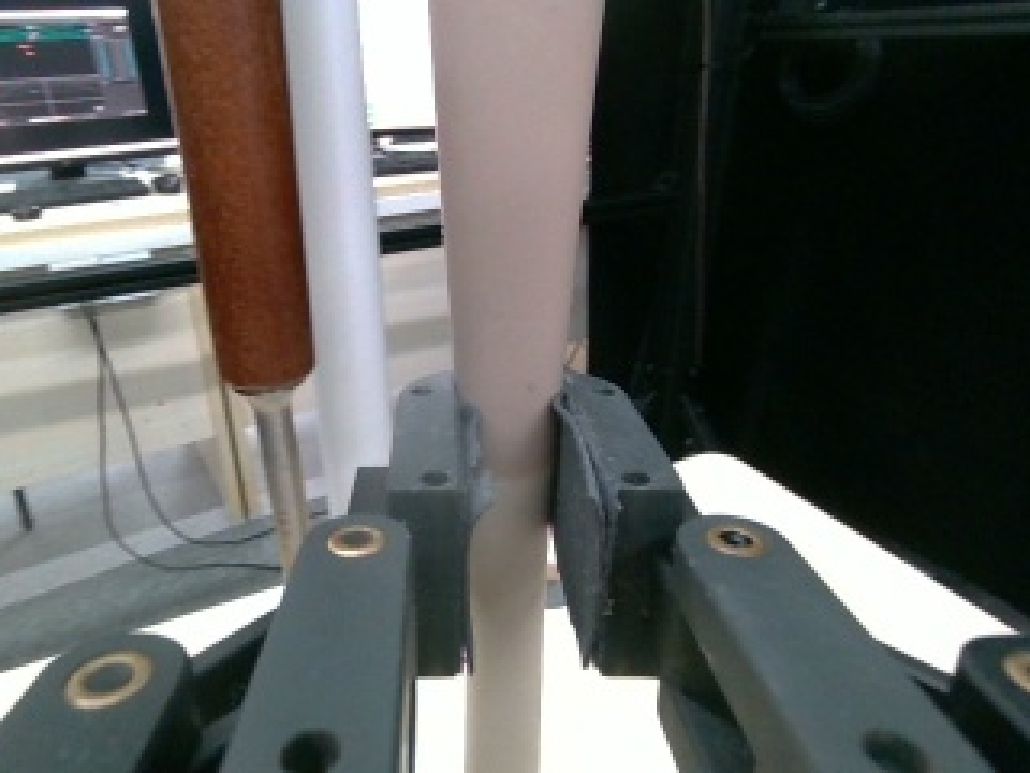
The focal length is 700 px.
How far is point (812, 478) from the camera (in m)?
1.377
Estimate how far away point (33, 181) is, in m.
1.512
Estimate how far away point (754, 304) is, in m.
1.398
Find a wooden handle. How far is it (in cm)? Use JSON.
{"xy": [259, 317], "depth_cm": 11.7}
